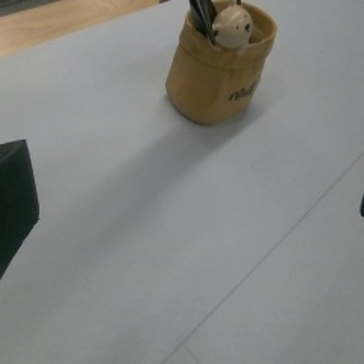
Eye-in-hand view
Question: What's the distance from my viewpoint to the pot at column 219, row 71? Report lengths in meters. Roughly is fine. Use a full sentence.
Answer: The pot at column 219, row 71 sits 0.25m from the camera.

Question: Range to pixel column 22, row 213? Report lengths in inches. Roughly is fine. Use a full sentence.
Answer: Relative to the camera, pixel column 22, row 213 sits at a depth of 3in.

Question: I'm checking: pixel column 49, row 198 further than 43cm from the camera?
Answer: No

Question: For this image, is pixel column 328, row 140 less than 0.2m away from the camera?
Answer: No

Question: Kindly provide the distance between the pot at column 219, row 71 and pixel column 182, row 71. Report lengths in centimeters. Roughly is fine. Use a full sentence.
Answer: The 3D distance between the pot at column 219, row 71 and pixel column 182, row 71 comes to 3cm.

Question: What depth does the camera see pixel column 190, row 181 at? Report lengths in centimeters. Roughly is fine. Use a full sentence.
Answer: In this image, the depth of pixel column 190, row 181 is roughly 26cm.

